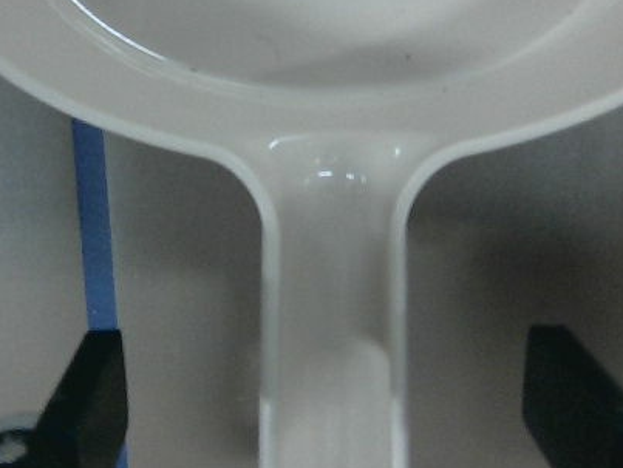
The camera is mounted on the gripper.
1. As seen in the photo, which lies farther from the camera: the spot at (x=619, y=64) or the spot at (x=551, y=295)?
The spot at (x=551, y=295).
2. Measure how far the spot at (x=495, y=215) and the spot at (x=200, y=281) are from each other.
90 mm.
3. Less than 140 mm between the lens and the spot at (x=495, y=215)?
No.
